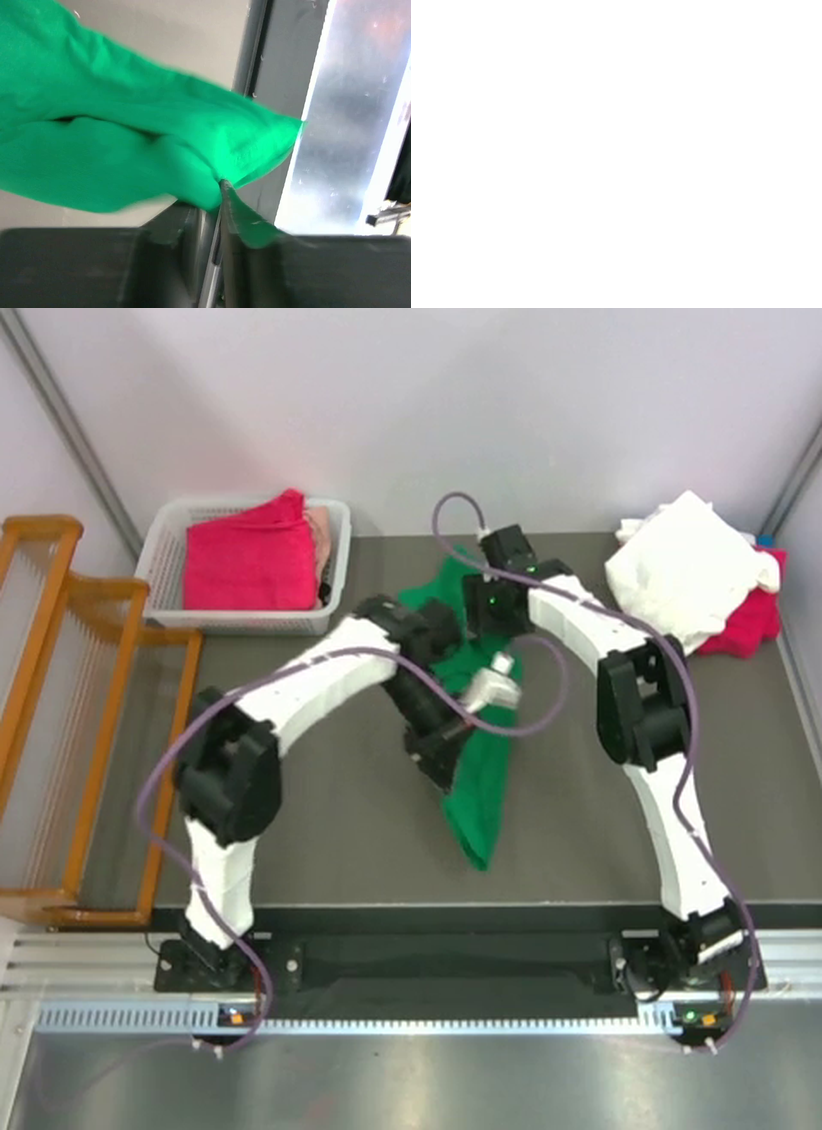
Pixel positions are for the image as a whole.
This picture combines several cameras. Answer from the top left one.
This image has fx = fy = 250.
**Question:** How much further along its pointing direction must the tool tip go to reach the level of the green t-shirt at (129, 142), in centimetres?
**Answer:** 5.1

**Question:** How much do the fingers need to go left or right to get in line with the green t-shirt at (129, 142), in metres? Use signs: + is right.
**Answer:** -0.064

